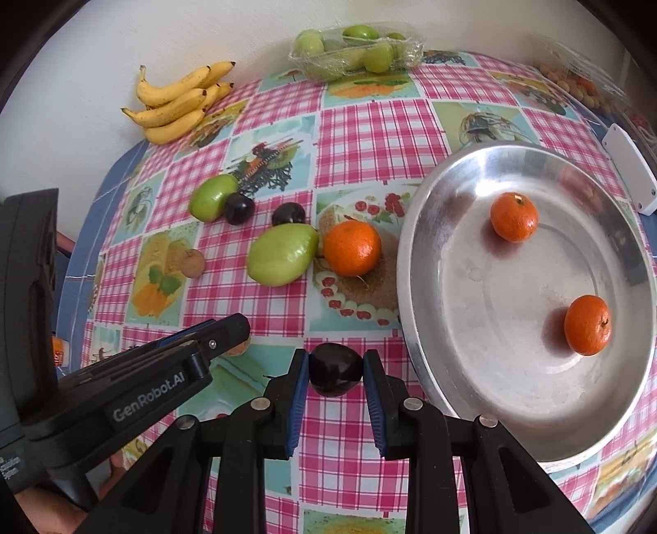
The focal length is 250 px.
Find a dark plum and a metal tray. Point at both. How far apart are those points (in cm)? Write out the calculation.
Dark plum: at (336, 370), depth ≈ 11.0 cm
Metal tray: at (423, 329), depth ≈ 12.9 cm
Offset across the image ≈ 5.0 cm
Depth offset = 12.9 - 11.0 = 1.9 cm
Straight-line distance = √(offset across the image² + depth offset²) = √(5.0² + 1.9²) = 5.3 cm
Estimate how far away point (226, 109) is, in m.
0.320
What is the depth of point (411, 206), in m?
0.144
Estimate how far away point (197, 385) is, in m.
0.085
